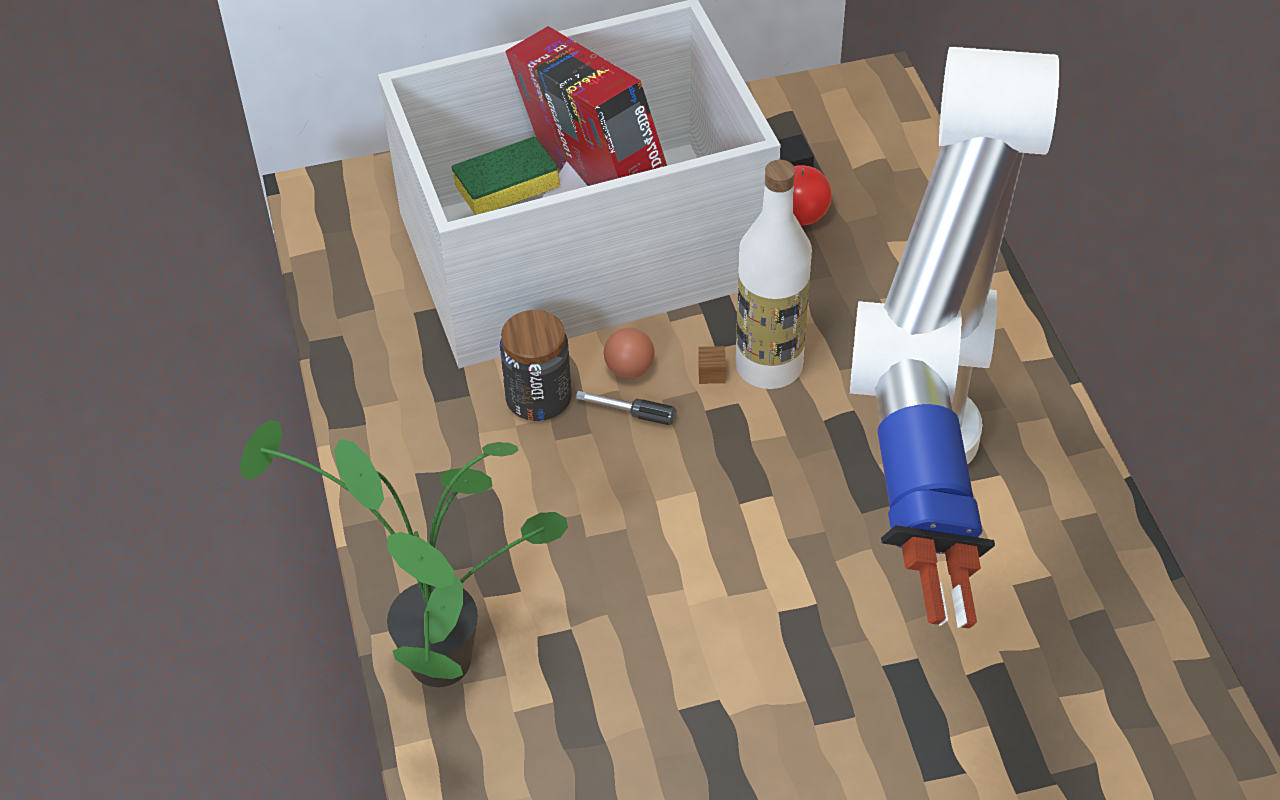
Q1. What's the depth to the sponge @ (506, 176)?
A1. 2.16 metres

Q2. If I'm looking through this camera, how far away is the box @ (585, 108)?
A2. 2.05 metres

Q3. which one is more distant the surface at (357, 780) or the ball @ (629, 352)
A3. the surface at (357, 780)

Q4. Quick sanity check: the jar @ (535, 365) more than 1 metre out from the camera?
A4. yep

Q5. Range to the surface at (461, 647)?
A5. 1.85 metres

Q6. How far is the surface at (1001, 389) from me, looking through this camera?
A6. 2.13 metres

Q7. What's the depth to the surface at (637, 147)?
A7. 2.08 metres

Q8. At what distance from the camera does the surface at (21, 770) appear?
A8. 2.57 metres

